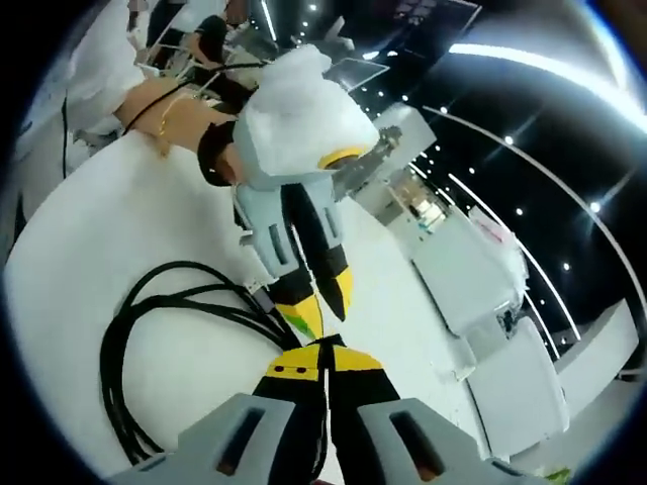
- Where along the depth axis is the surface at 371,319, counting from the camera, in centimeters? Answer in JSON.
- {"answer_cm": 29.7}
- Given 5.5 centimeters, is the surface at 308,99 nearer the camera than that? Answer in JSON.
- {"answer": false}
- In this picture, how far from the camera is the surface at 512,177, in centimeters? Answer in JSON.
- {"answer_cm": 282.2}
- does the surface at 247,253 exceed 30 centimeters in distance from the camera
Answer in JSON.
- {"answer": false}
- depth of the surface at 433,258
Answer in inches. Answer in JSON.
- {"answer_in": 28.8}
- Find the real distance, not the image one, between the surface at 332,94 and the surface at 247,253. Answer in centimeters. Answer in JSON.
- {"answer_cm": 11.2}
